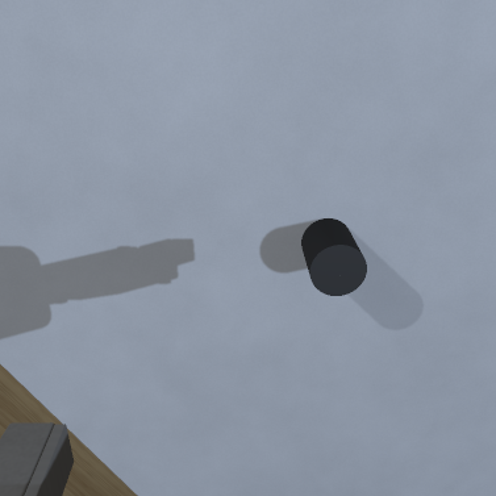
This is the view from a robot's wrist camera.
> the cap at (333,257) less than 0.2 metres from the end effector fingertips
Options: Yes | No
Yes
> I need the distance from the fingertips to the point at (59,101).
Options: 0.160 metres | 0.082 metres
0.160 metres
